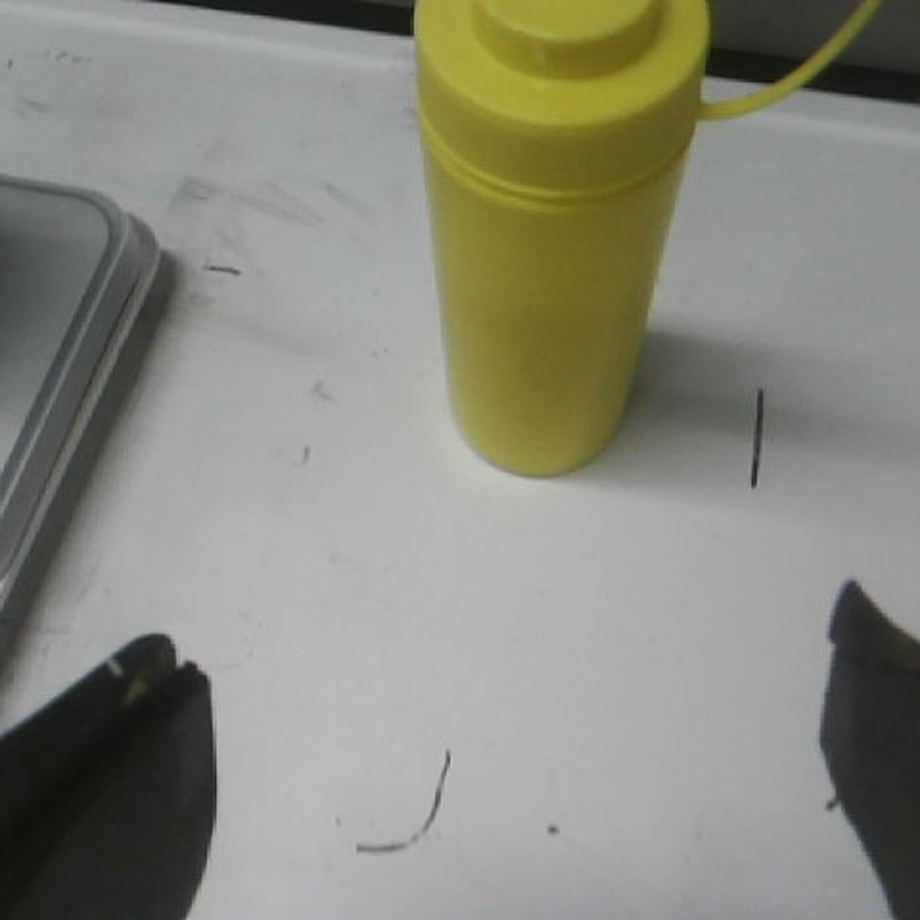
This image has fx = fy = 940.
- Would you say the scale at [2, 393] sits to the left of the claw? Reply YES or NO.
= YES
- to bring the bottle at [560, 106] to the scale at [2, 393], closer to camera or farther from camera?
= farther
- Look at the bottle at [560, 106]: is the scale at [2, 393] to its left or its right in the photo?
= left
- which vertical way in the frame should the gripper move to stay clear of the bottle at [560, 106]?
= down
